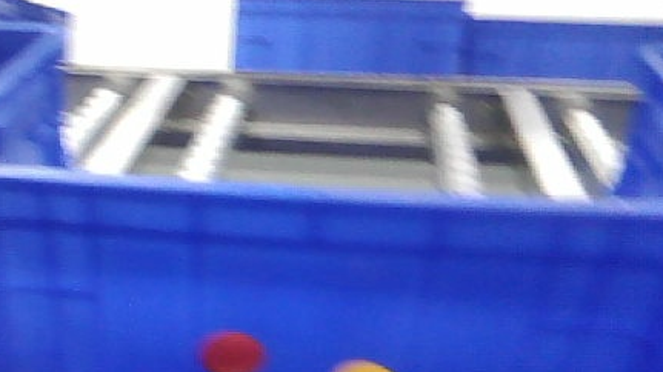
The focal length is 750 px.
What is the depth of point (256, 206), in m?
0.416
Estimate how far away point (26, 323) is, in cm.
48.6
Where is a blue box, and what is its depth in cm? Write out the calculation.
Pixel: (283, 33)
Edge pixels: (235, 31), (461, 38)
Size in the image = √((461 − 235)² + (38 − 31)²) = 226 px
Physical size ≈ 32.2 cm
Distance = focal length × physical size ÷ size in the image = 750 × 32.2 ÷ 226 = 106.9 cm
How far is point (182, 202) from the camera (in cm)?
42.2
